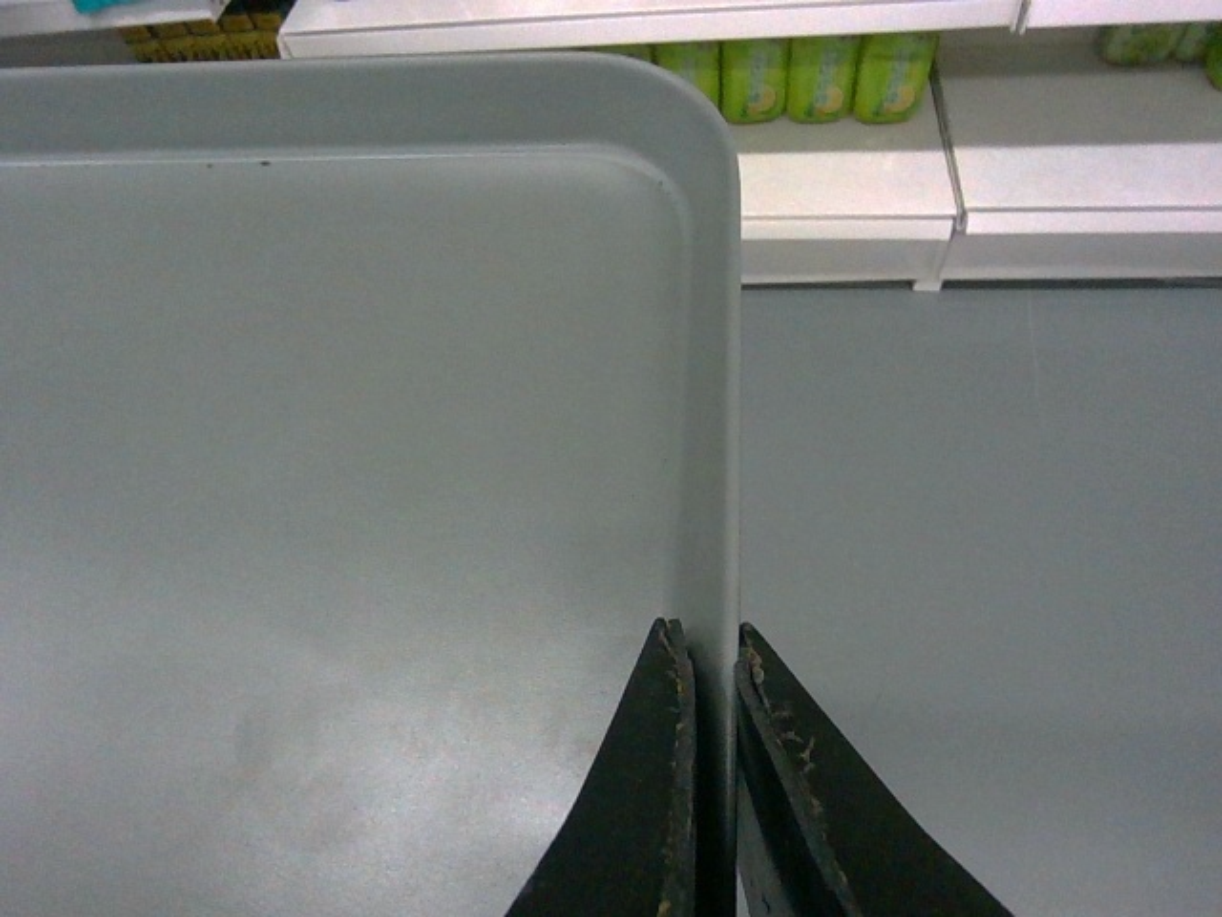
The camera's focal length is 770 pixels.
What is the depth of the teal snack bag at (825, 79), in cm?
109.0
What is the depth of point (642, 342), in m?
0.129
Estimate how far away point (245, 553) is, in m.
0.115
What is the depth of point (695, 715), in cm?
8.5
